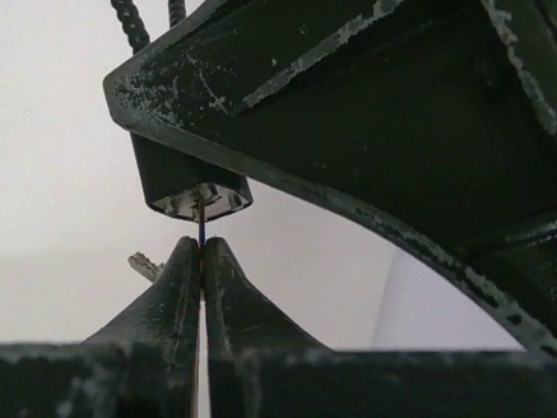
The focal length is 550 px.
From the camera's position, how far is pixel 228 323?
3.39 inches

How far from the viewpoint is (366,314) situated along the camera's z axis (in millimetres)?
775

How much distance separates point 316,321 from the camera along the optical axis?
67.9 centimetres

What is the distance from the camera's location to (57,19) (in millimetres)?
323

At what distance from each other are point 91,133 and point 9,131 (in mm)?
58

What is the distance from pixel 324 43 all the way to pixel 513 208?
39mm

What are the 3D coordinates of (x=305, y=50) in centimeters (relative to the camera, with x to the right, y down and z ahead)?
(0.5, -3.0, 10.3)

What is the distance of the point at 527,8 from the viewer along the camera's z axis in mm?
75

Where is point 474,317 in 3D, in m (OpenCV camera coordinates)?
(0.244, 0.136, 0.741)

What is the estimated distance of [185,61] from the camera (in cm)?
11.4

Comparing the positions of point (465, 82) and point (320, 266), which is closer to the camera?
point (465, 82)

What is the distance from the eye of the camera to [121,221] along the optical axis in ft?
1.338

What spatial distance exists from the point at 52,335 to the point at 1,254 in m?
0.082

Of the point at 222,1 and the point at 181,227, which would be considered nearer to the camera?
the point at 222,1

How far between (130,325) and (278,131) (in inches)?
1.77

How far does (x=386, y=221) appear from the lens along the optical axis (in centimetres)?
9.0

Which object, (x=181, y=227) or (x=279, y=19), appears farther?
(x=181, y=227)

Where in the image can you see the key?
(202, 227)
